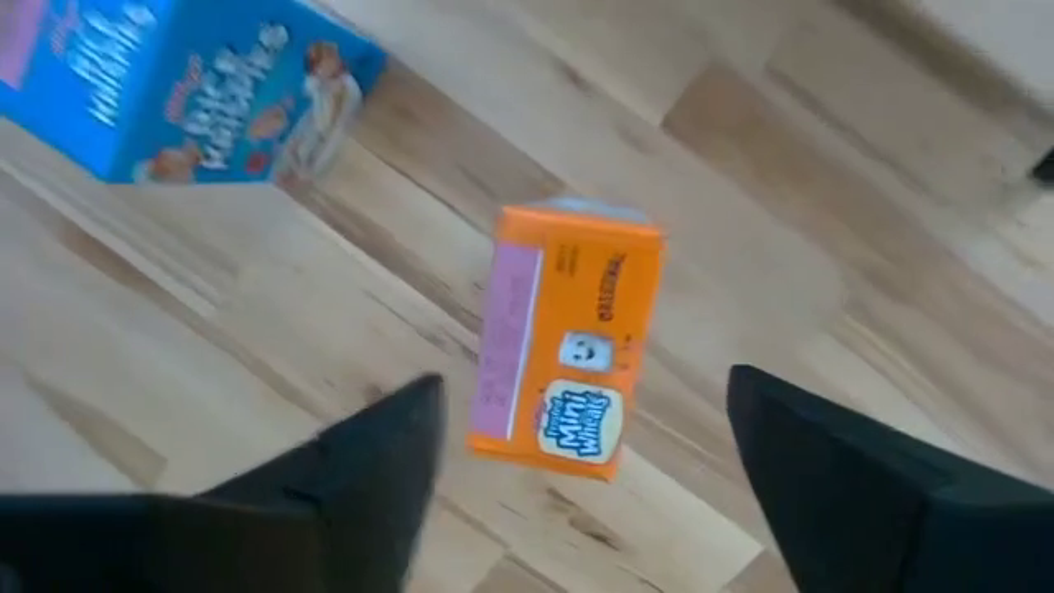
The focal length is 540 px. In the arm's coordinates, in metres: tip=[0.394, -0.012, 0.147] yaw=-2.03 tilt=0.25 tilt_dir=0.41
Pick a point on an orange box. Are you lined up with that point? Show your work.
Orange box: pixel (577, 270)
Going straight down, the gripper lands at: (601, 346)
Offset right in the image ~ -0.007 m
Offset up in the image ~ 0.020 m
Image right, in the arm's axes = (cos(yaw), sin(yaw)) = (cos(-2.03), sin(-2.03)) = (-0.443, -0.896)
Image up, in the arm's axes = (-sin(yaw), cos(yaw)) = (0.896, -0.443)
Move = offset right * image right + offset up * image up = -0.007 * (-0.443, -0.896) + 0.020 * (0.896, -0.443) = (0.021, -0.003) m
Target = tip + move = (0.394, -0.012) + (0.021, -0.003) = (0.415, -0.015) m
Distance to move = sqrt(0.021**2 + (-0.003)**2) = 0.021 m
Lined up (within 0.02 m)? 0.021 >= 0.02, so no
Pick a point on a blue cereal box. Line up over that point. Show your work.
Blue cereal box: pixel (181, 91)
Going straight down, the gripper lands at: (601, 346)
Offset right in the image ~ -0.127 m
Offset up in the image ~ 0.069 m
Image right, in the arm's axes = (cos(yaw), sin(yaw)) = (cos(-2.03), sin(-2.03)) = (-0.443, -0.896)
Image up, in the arm's axes = (-sin(yaw), cos(yaw)) = (0.896, -0.443)
Move = offset right * image right + offset up * image up = -0.127 * (-0.443, -0.896) + 0.069 * (0.896, -0.443) = (0.118, 0.083) m
Target = tip + move = (0.394, -0.012) + (0.118, 0.083) = (0.512, 0.071) m
Distance to move = sqrt(0.118**2 + 0.083**2) = 0.144 m
Already lined up (within 0.02 m)? 0.144 >= 0.02, so no
